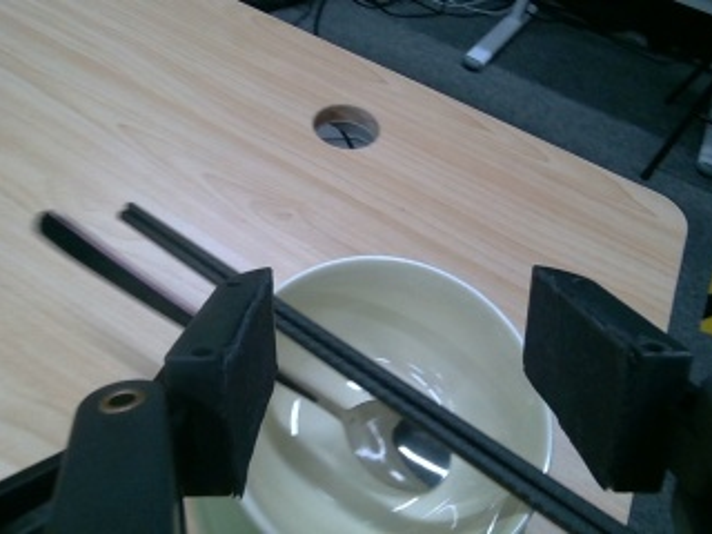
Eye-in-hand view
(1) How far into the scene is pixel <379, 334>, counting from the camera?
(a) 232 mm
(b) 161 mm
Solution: (a) 232 mm
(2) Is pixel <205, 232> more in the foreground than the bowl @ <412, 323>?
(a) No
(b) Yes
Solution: (a) No
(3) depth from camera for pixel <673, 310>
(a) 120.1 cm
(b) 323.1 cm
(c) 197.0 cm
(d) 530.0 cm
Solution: (a) 120.1 cm
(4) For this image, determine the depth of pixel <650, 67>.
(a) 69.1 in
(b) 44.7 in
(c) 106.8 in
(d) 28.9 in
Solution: (a) 69.1 in
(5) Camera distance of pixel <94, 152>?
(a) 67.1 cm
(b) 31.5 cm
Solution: (b) 31.5 cm
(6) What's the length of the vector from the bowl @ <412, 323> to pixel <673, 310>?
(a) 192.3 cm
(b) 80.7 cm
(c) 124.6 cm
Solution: (c) 124.6 cm
